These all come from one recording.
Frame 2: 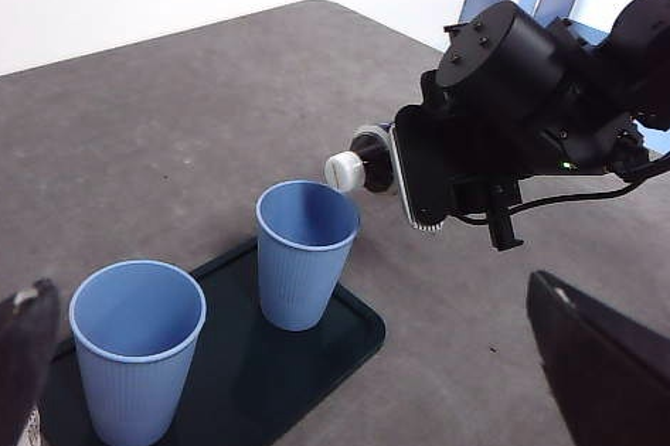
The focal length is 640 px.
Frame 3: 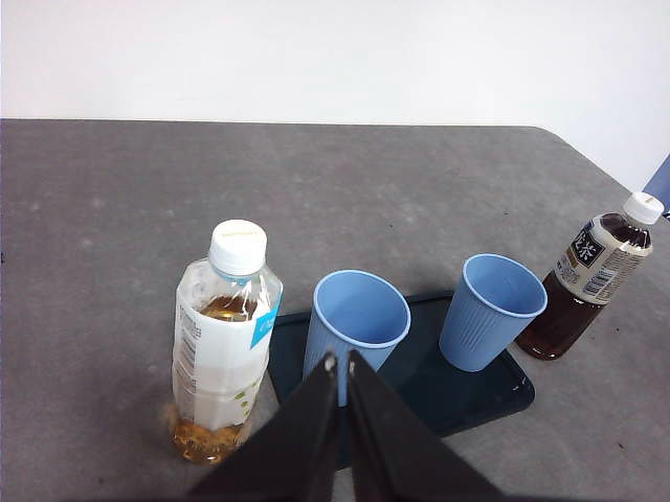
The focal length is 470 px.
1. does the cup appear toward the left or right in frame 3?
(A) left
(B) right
(B) right
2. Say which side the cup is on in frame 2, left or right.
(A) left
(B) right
(A) left
